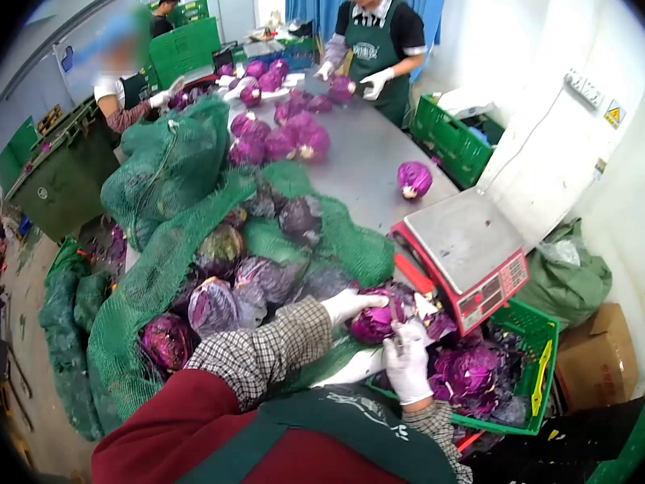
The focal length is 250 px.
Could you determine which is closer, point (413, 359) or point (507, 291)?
point (413, 359)

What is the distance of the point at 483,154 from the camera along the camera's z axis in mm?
1035

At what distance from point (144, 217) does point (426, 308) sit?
0.759 meters

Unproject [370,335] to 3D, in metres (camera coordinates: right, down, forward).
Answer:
(0.086, 0.169, 0.421)

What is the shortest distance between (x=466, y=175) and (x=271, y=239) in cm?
116.3

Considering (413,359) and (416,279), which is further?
(416,279)

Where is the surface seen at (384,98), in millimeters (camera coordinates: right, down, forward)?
(305, -721, 1064)

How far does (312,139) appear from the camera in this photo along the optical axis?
29.21 inches

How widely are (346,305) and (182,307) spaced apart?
34.0 cm

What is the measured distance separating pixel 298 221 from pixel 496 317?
781 mm

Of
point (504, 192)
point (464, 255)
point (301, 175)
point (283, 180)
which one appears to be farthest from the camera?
point (504, 192)

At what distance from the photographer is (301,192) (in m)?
0.665

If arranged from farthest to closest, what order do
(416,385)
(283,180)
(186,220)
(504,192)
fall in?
(504,192) > (283,180) > (186,220) > (416,385)

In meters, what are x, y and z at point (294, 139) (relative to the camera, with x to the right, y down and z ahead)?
(-0.093, -0.339, 0.764)

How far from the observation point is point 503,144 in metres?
0.874

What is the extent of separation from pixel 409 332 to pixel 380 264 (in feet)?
0.684

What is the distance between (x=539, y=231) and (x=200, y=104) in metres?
1.671

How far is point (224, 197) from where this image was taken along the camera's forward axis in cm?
49.8

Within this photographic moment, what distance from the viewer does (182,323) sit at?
43.9 cm

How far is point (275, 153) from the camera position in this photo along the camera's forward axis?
75.5 centimetres

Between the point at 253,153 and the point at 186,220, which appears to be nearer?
the point at 186,220

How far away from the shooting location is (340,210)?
23.19 inches

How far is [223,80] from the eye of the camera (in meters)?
1.220
